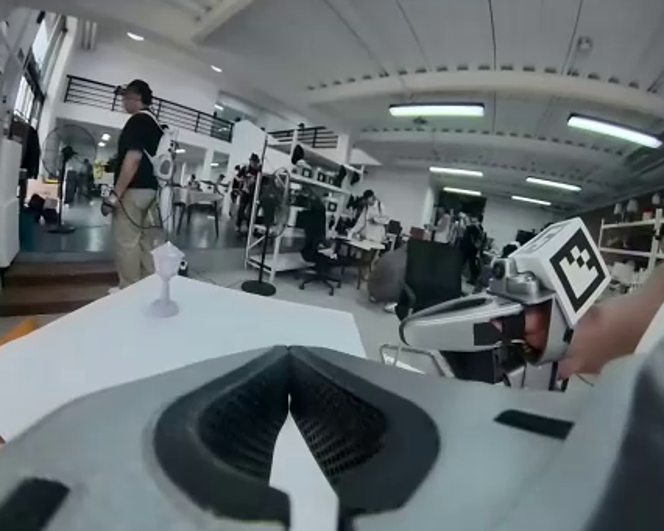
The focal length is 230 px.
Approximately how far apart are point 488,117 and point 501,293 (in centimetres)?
417.4

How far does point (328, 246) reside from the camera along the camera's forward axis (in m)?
3.362

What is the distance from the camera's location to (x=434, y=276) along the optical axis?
1832 millimetres

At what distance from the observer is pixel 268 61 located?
225.6 cm

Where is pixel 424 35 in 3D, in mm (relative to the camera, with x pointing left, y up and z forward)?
(-1004, 2103, 1591)

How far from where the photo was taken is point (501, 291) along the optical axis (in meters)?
0.222

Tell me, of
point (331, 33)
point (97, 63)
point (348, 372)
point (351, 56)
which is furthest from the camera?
point (97, 63)

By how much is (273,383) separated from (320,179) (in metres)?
3.775

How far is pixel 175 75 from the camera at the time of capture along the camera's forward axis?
14.496ft

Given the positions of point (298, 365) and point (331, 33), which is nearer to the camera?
point (298, 365)

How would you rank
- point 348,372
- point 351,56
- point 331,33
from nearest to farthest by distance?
1. point 348,372
2. point 331,33
3. point 351,56

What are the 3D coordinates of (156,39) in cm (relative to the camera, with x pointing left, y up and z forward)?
(171.3, 232.1, 131.1)

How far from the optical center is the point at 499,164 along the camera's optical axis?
4.449 meters

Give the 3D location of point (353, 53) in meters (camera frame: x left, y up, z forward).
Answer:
(-0.348, 2.351, 2.056)

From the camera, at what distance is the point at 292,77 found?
265.7 centimetres

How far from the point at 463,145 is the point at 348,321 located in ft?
15.430

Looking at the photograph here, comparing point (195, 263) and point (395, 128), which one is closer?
point (195, 263)

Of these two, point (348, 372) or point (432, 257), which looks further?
point (432, 257)

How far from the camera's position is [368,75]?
249.3cm

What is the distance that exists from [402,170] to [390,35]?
3386 millimetres

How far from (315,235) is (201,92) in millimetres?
6124

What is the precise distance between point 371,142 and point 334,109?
1.279m

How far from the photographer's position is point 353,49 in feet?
6.476
